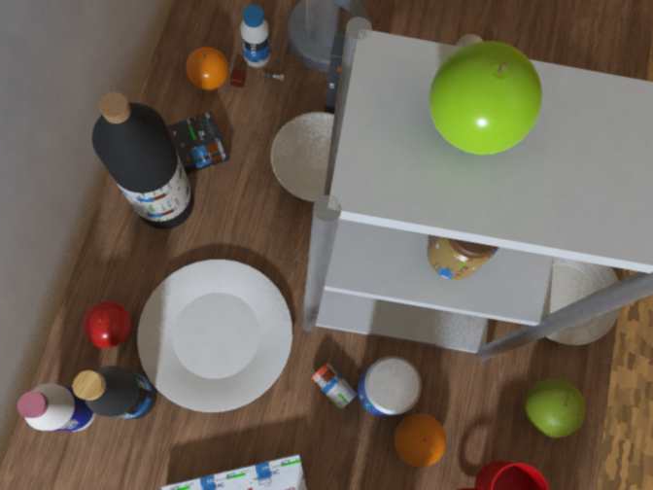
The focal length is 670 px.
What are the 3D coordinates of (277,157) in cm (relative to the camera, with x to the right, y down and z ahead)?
(-7.5, -13.3, 102.4)

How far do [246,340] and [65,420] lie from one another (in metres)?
0.260

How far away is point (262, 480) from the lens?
34.85 inches

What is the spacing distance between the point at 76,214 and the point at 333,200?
909 millimetres

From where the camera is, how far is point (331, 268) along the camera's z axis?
28.75 inches

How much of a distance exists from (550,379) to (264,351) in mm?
405

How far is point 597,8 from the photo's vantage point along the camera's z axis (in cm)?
116.3

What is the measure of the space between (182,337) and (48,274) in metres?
0.385

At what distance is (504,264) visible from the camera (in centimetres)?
74.2

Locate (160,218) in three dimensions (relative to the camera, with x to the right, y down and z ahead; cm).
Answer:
(-23.7, -3.8, 96.2)

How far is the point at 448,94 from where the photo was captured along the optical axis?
0.449 metres

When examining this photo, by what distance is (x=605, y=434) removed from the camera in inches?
69.67

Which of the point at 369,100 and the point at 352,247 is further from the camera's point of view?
the point at 352,247

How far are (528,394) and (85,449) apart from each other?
0.619 metres

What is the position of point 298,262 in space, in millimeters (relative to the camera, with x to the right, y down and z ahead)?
(-42, 26, 1008)

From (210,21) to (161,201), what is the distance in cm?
37.7

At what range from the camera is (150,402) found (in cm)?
90.5

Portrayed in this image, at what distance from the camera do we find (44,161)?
3.547 ft

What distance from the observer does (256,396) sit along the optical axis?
3.064ft
